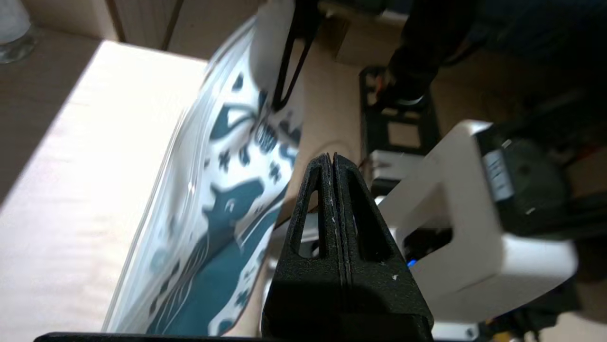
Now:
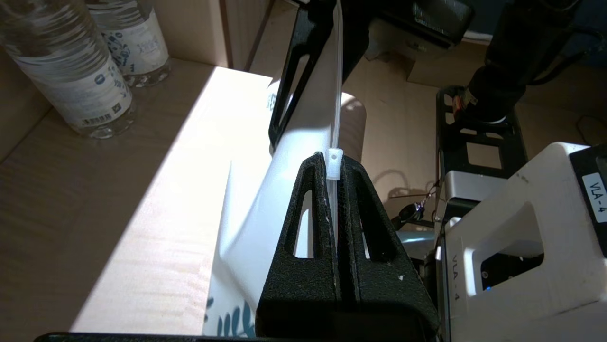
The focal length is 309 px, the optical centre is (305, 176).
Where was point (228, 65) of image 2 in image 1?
[119, 38]
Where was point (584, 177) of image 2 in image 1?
[486, 156]
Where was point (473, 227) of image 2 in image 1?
[395, 207]
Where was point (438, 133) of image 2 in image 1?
[362, 112]
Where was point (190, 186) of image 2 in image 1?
[71, 189]
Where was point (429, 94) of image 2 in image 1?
[354, 74]
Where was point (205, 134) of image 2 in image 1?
[90, 124]
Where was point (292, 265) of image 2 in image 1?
on the gripper
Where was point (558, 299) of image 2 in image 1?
[467, 274]
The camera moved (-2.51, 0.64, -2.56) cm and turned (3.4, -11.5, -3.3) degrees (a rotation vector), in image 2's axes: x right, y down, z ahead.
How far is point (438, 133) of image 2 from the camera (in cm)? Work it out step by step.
Match in image 1: (362, 112)
Lens distortion: small
With the camera's turn undone = (362, 112) rotated by (-3.4, 11.5, 3.3) degrees = (432, 133)
Disparity in x = 432 − 438 = -6 px, too small to triangulate
Depth by eye ≈ 58.7 cm
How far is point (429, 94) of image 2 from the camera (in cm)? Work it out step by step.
Match in image 1: (354, 74)
Lens distortion: small
With the camera's turn undone = (354, 74) rotated by (-3.4, 11.5, 3.3) degrees = (425, 94)
Disparity in x = 425 − 429 = -4 px, too small to triangulate
Depth by eye ≈ 154.3 cm
